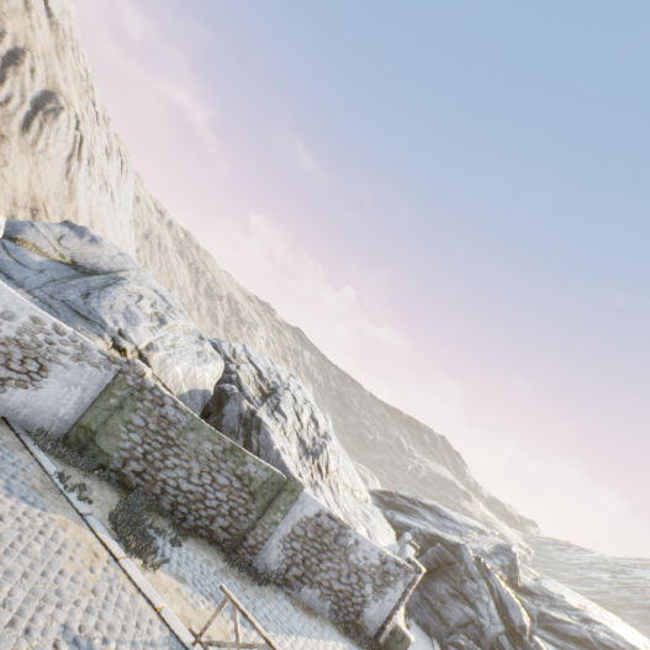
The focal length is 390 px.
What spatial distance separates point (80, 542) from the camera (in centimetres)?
802

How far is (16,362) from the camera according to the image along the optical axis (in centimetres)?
1024

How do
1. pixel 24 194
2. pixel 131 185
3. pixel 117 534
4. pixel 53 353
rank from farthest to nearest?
pixel 131 185
pixel 24 194
pixel 53 353
pixel 117 534

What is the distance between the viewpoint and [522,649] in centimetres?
2002

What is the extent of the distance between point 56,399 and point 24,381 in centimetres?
92

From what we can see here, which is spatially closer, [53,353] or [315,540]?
[53,353]

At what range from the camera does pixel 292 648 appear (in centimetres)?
1003

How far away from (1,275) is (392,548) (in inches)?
828

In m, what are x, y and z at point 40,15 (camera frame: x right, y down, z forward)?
(-27.32, -29.40, 38.02)

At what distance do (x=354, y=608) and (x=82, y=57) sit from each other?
73652mm

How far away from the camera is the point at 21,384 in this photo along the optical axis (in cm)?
1035

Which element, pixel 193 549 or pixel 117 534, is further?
pixel 193 549

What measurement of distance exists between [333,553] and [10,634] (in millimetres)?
9982

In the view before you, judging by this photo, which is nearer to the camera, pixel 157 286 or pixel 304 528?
pixel 304 528

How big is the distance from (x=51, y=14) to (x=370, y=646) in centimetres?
5909

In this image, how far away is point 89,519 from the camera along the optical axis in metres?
8.80

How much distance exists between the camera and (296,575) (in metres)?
12.9

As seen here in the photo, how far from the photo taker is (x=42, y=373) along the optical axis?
34.7ft

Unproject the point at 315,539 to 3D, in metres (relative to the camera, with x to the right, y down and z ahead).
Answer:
(-0.37, 7.38, 13.11)

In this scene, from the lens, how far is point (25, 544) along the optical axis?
6.93 m

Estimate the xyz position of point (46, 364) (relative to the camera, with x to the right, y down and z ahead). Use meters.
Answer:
(-7.80, 1.13, 10.58)

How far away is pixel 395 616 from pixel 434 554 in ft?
32.8

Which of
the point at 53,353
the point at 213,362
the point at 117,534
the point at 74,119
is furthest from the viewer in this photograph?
the point at 74,119
